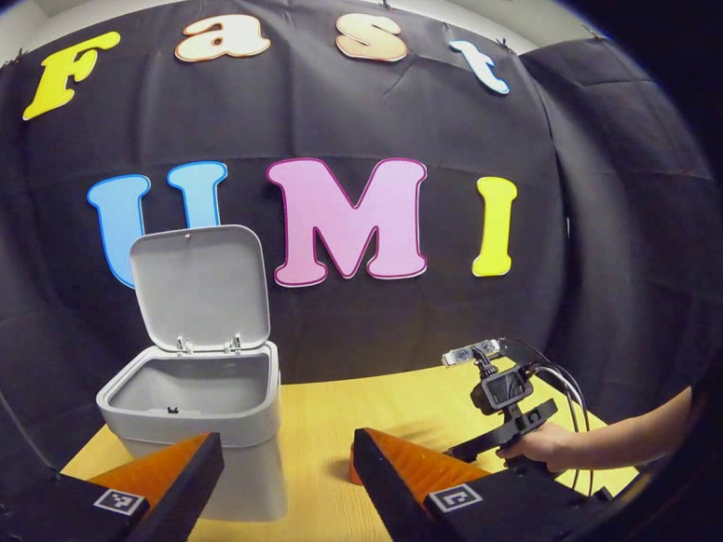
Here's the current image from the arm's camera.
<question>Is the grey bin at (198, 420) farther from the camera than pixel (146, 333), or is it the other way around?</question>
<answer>Pixel (146, 333)</answer>
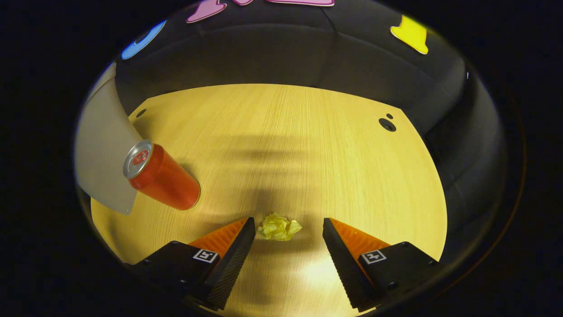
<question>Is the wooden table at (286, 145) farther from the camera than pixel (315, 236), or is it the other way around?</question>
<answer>The wooden table at (286, 145)</answer>
